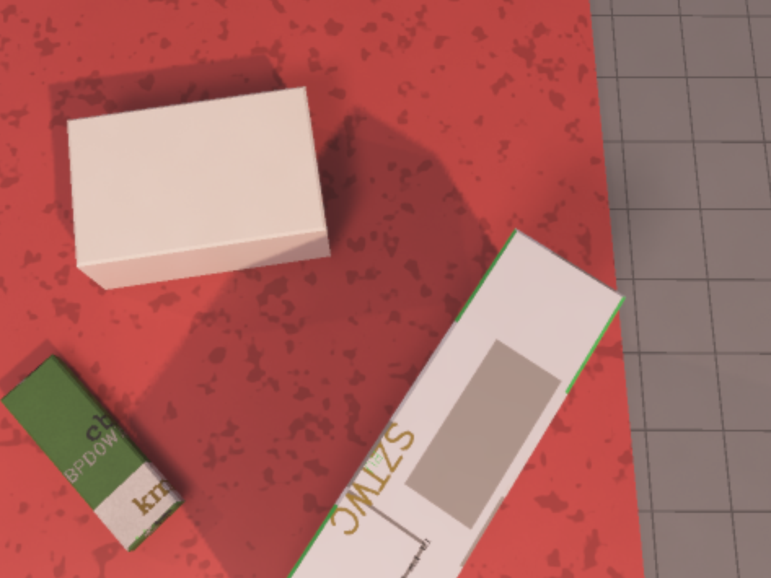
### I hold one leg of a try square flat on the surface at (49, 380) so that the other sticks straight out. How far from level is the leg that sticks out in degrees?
90

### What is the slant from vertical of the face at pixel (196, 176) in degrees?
90

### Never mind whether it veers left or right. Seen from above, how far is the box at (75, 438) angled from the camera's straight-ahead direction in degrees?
48

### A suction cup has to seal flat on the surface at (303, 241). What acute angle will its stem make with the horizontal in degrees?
0

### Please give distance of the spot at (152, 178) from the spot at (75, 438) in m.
0.074

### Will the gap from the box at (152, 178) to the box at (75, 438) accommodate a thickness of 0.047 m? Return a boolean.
False

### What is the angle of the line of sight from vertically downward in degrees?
13

